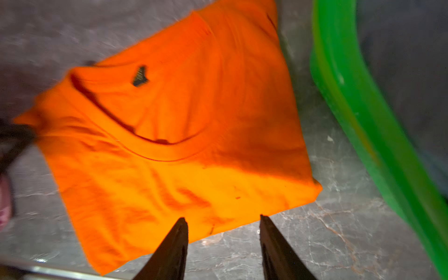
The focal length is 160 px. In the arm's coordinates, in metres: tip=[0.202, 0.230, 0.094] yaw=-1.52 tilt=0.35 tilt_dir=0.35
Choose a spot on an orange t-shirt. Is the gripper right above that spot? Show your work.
Orange t-shirt: pixel (167, 128)
Where the gripper would land: (229, 181)
Offset right in the image ≈ -0.066 m
Offset up in the image ≈ 0.050 m
Image right, in the arm's axes = (cos(yaw), sin(yaw)) = (cos(-1.52), sin(-1.52)) = (0.051, -0.999)
Image up, in the arm's axes = (-sin(yaw), cos(yaw)) = (0.999, 0.051)
Move = offset right * image right + offset up * image up = -0.066 * (0.051, -0.999) + 0.050 * (0.999, 0.051) = (0.047, 0.068) m
Goal = tip + move = (0.202, 0.230) + (0.047, 0.068) = (0.249, 0.298) m
Length of the move = sqrt(0.047^2 + 0.068^2) = 0.083 m
Lined up (within 0.02 m)? 0.083 >= 0.02, so no
